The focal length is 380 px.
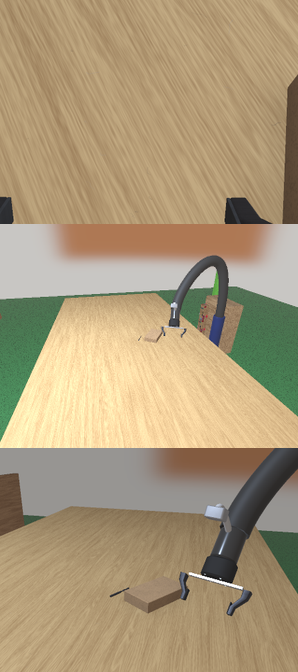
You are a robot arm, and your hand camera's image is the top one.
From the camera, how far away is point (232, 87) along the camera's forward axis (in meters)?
0.214

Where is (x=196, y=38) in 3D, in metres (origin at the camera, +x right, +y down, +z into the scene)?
(0.028, -0.044, 0.227)

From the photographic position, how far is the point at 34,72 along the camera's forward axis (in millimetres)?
216

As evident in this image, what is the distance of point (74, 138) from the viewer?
200 millimetres

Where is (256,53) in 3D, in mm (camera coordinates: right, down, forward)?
(63, -34, 223)

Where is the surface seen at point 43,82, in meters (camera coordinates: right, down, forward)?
(-0.059, -0.017, 0.213)

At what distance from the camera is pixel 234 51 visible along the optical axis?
8.80 inches

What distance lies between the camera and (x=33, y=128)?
7.96 inches

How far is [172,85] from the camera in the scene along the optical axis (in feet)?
0.701

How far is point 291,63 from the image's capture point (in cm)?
22.1

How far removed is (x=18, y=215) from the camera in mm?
183

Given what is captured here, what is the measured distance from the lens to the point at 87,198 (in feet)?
0.614
